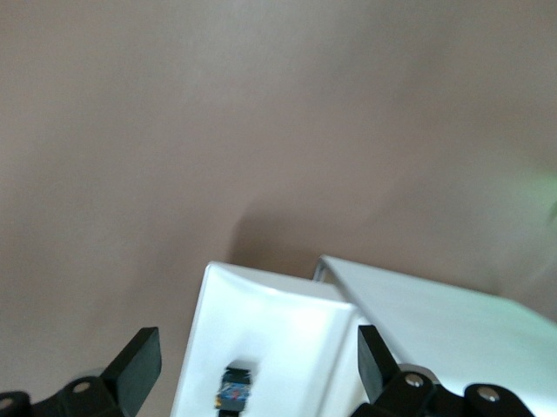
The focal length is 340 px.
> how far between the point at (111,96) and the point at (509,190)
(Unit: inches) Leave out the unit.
23.4
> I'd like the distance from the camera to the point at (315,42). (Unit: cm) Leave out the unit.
43.5
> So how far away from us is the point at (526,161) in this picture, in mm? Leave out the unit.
525
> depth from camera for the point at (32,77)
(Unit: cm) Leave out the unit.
39.3
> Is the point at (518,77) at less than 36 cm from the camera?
no
